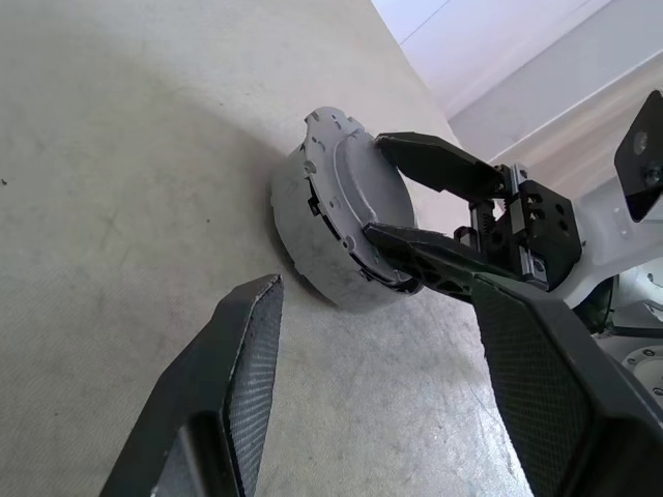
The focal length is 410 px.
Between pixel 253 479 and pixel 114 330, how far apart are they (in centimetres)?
6.2

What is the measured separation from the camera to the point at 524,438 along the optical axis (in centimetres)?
7.5

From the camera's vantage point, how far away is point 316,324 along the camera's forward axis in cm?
16.8

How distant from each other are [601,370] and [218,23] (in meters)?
0.27

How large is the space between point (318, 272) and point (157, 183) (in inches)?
2.77

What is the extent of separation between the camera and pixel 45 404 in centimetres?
9.2

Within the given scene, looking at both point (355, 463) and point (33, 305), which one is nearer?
point (33, 305)

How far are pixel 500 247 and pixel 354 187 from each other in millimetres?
82

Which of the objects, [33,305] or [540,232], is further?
[540,232]

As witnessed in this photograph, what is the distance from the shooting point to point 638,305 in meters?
0.21

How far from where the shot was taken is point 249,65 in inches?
9.76

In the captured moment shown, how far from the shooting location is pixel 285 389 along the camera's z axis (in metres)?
0.14

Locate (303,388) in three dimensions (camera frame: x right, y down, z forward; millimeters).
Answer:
(-10, 50, 148)

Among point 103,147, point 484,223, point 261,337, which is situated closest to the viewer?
point 261,337

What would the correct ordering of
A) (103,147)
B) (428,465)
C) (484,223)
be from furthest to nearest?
1. (484,223)
2. (428,465)
3. (103,147)

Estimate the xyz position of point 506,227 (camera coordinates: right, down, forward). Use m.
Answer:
(0.087, -0.012, 0.201)

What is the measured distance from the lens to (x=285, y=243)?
0.570ft

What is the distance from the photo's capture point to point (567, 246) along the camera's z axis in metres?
0.18

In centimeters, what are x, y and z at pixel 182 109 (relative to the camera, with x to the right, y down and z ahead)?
(-6.5, -6.3, 18.0)

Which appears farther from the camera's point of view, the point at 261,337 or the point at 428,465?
the point at 428,465

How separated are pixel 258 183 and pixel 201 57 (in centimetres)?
8.2

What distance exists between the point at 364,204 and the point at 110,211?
3.79 inches

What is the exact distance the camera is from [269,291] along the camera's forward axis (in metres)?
0.10
